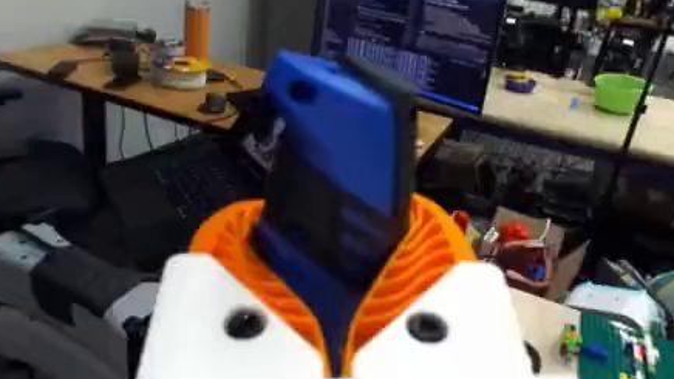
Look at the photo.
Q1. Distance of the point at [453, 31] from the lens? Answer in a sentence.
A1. From where the picture was taken, the point at [453, 31] is about 139 cm away.

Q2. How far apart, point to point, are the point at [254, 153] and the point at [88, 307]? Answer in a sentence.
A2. The point at [254, 153] and the point at [88, 307] sit about 64 cm from each other.

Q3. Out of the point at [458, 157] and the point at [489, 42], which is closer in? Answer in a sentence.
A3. In this photo, of the point at [458, 157] and the point at [489, 42], the one closer to the camera is the point at [489, 42].

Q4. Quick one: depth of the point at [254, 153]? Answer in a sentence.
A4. The camera is separated from the point at [254, 153] by 105 cm.

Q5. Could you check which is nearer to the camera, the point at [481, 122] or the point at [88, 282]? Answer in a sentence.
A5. Of the two, the point at [481, 122] and the point at [88, 282], the one nearest the camera is the point at [88, 282].

